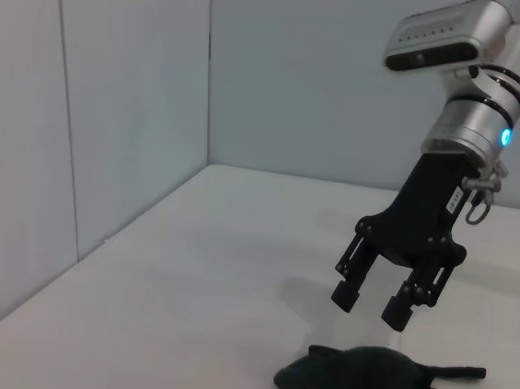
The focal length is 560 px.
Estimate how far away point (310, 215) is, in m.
0.832
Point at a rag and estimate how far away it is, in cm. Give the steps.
Pixel: (354, 371)
Edges: (284, 367), (479, 367)
Apparent size = 479 - 284 = 195 px
True size ~ 18.1 cm
Distance = focal length * true size / apparent size = 560 * 18.1 / 195 = 52.0 cm
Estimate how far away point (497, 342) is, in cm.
56.2
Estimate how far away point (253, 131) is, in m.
0.989
